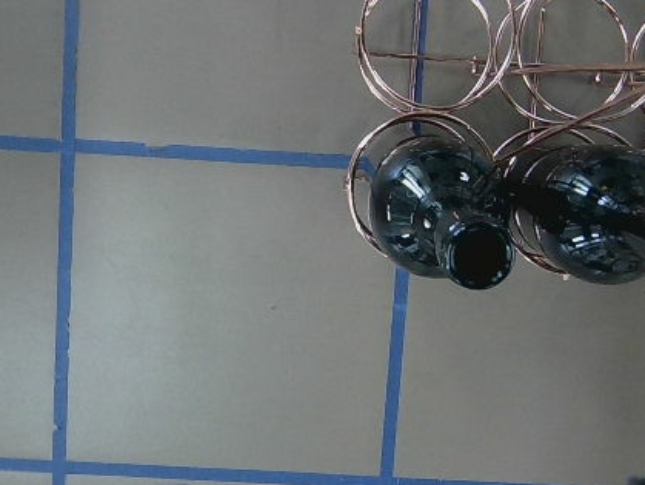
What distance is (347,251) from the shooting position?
1.694 ft

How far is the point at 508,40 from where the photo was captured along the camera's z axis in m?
0.492

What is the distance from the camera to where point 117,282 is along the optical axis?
1.716ft

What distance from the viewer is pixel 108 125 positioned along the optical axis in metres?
0.510

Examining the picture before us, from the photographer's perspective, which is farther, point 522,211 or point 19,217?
point 19,217

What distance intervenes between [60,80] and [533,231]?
33.8 cm

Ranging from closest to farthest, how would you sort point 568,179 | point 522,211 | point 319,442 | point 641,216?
point 641,216, point 568,179, point 522,211, point 319,442

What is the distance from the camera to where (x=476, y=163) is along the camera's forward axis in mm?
337

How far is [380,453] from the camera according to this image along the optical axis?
53.5 cm

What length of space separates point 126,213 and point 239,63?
0.436 ft

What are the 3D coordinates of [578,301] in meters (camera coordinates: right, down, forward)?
(0.187, 0.043, 0.517)

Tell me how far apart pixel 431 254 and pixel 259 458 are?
0.271 metres

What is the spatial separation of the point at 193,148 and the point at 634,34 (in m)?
0.319

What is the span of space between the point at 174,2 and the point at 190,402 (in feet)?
0.940

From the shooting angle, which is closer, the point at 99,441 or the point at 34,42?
the point at 34,42

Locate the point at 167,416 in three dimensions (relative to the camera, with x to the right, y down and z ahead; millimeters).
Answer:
(-115, 129, 534)

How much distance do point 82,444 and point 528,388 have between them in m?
0.334

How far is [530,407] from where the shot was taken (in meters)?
0.528

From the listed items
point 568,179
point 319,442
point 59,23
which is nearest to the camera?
point 568,179

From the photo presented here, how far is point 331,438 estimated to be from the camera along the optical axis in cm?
53.4

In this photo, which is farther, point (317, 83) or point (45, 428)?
point (45, 428)

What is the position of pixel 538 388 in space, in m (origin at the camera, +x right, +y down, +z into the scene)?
(0.160, 0.109, 0.526)

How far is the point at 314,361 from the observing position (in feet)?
1.728
